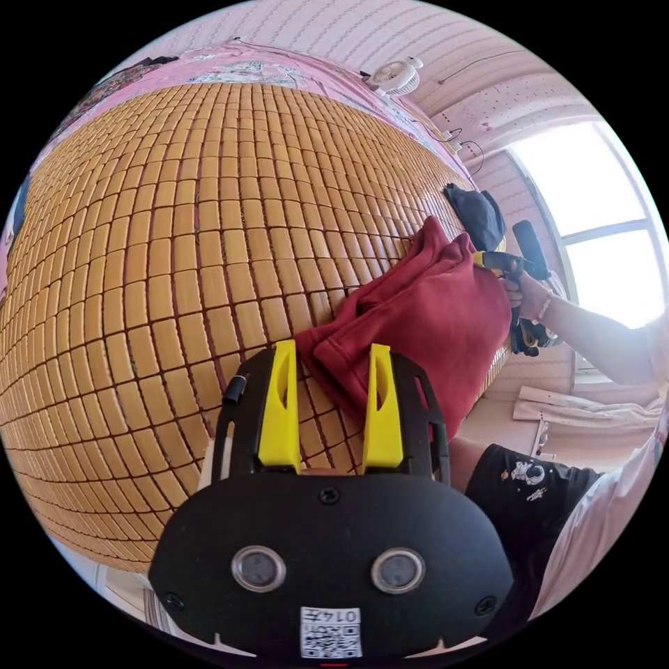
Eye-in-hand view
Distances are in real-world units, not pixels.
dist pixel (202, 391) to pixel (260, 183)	0.233 m
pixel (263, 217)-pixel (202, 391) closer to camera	pixel (202, 391)
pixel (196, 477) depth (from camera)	0.121 m
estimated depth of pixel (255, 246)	0.170 m
